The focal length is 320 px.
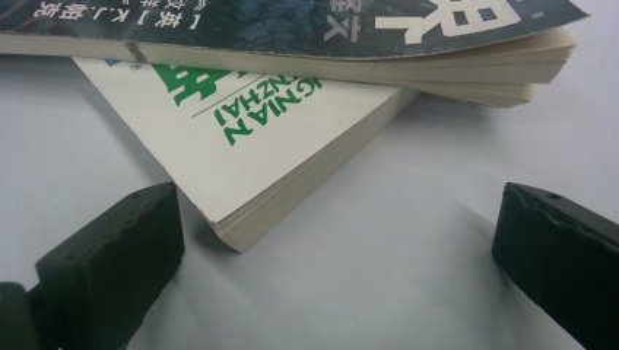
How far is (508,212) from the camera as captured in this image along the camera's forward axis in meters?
0.077

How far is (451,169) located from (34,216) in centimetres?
13.6

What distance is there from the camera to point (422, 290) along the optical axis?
9.0cm

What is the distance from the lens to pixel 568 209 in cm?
6.6

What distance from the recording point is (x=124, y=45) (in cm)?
10.0

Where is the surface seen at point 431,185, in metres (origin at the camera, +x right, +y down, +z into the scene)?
(0.040, 0.004, 0.105)

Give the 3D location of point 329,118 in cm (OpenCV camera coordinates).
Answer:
(0.6, -1.6, 9.4)

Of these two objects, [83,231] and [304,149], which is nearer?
[83,231]

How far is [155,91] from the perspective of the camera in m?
0.099

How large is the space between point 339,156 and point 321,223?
0.86 inches

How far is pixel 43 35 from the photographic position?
0.331ft

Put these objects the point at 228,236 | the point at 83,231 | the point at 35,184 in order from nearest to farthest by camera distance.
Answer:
the point at 83,231 → the point at 228,236 → the point at 35,184

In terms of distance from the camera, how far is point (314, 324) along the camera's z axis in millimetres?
86

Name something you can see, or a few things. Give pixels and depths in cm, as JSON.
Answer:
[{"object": "blue magazine", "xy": [292, 22], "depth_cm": 10.2}]

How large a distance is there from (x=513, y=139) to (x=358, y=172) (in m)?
0.058

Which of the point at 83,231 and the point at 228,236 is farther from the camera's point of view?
the point at 228,236

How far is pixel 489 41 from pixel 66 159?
0.138 meters

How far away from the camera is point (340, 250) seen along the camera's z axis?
0.312ft
